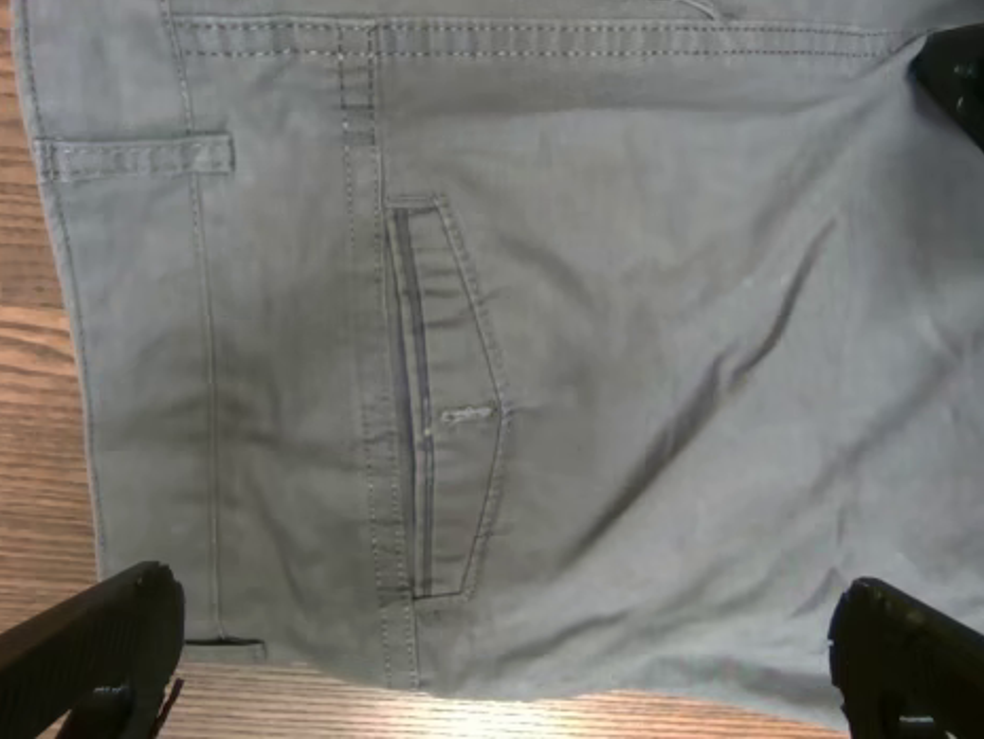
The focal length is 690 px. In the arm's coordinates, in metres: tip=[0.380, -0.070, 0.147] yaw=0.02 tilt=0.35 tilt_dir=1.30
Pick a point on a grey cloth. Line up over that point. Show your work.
Grey cloth: pixel (597, 348)
Going straight down, the gripper lands at: (467, 404)
Offset right in the picture ≈ 0.046 m
Offset up in the picture ≈ 0.019 m
Picture right, in the arm's axes = (cos(yaw), sin(yaw)) = (cos(0.02), sin(0.02)) = (1.000, 0.020)
Picture up, in the arm's axes = (-sin(yaw), cos(yaw)) = (-0.020, 1.000)
Move = offset right × picture right + offset up × picture up = 0.046 × (1.000, 0.020) + 0.019 × (-0.020, 1.000) = (0.046, 0.020) m
Target = tip + move = (0.380, -0.070) + (0.046, 0.020) = (0.426, -0.050) m
Distance to move = √(0.046² + 0.020²) = 0.050 m
Already lined up (within 0.02 m)? 0.050 ≥ 0.02, so no
